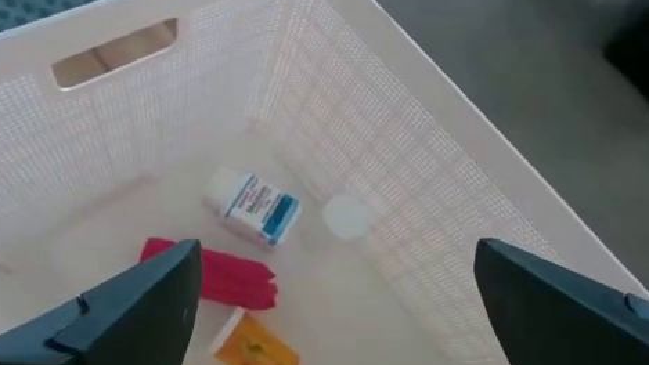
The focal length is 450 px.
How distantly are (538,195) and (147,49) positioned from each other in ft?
1.383

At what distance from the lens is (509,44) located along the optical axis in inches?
83.46

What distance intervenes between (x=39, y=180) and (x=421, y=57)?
26.9 cm

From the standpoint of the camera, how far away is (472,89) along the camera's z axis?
6.279 feet

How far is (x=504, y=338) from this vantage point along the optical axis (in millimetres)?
97

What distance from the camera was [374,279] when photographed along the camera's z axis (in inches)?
16.92

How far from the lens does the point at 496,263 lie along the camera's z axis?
9.9cm

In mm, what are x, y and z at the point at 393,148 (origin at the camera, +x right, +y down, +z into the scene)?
(53, -26, 347)

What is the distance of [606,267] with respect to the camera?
10.44 inches

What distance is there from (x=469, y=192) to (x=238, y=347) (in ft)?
0.692

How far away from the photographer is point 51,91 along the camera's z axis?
0.253 metres

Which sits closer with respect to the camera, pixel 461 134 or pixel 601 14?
pixel 461 134

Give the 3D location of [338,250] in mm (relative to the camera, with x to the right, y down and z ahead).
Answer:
(13, 66, 431)

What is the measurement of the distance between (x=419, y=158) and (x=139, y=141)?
214 millimetres

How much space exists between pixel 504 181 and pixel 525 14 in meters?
2.317

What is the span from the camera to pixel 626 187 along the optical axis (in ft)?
6.299

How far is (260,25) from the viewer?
1.108 ft

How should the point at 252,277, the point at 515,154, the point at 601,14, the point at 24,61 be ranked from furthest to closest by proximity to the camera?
the point at 601,14, the point at 252,277, the point at 515,154, the point at 24,61

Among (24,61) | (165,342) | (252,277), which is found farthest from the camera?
(252,277)

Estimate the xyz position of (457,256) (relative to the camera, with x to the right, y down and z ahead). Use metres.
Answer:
(0.102, 0.057, 0.350)

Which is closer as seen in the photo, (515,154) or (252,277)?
(515,154)

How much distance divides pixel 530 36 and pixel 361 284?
7.091ft

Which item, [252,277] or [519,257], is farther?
[252,277]
